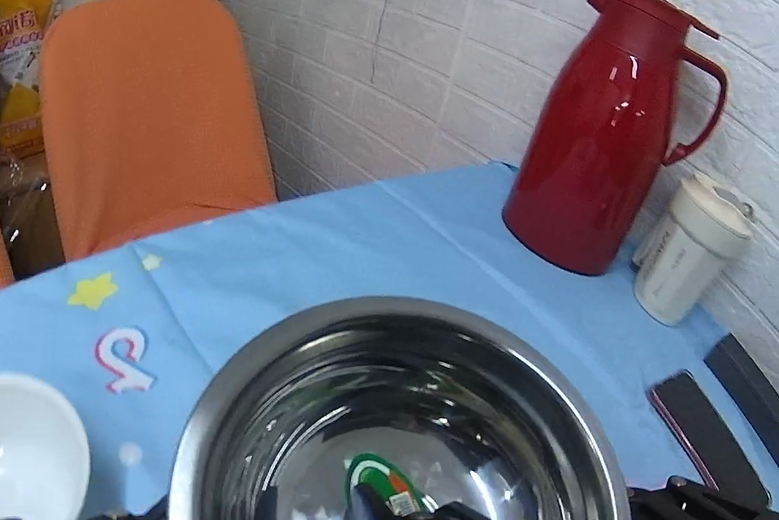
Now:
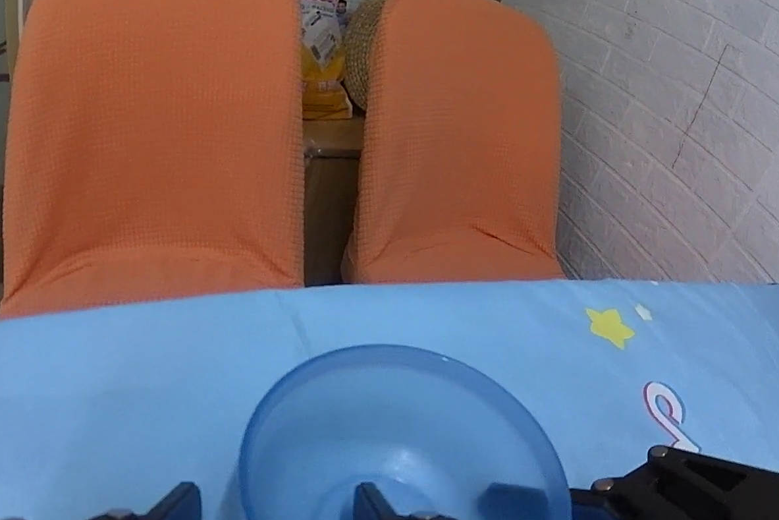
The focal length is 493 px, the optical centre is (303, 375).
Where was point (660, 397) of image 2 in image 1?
[124, 335]
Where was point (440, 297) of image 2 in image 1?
out of view
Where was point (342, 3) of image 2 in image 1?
hidden
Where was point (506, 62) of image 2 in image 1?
[173, 45]
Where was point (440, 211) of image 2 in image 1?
[140, 202]
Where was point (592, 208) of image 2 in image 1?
[319, 147]
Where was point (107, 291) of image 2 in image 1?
out of view
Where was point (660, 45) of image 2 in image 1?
out of view
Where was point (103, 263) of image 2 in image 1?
out of view
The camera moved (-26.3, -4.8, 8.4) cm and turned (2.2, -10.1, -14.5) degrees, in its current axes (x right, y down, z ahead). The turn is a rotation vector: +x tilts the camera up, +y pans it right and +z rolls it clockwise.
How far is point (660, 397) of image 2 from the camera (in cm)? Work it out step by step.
Same point in image 1: (124, 335)
Lens distortion: too large to triangulate
Depth ≈ 23.5 cm
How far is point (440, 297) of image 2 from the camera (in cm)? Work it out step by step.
Same point in image 1: out of view, so can't triangulate
Depth ≈ 25.2 cm
